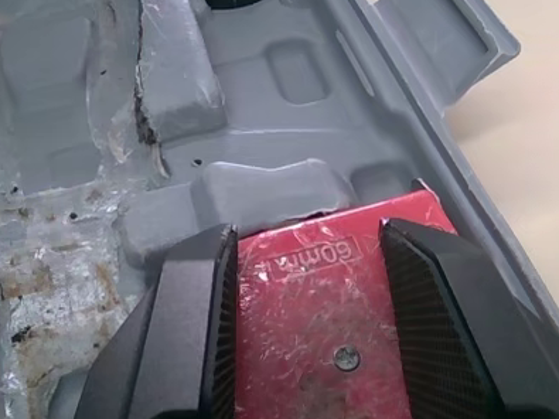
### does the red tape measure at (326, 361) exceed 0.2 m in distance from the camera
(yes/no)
No

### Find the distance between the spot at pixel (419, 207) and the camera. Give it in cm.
It's roughly 10.7 cm from the lens.

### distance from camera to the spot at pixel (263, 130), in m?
Somewhere near 0.145 m.

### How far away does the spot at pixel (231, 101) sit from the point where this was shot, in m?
It's 0.151 m away.

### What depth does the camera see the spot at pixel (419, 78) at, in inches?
Somewhere near 5.3 in.

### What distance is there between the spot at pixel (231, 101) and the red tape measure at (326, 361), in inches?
3.3 in

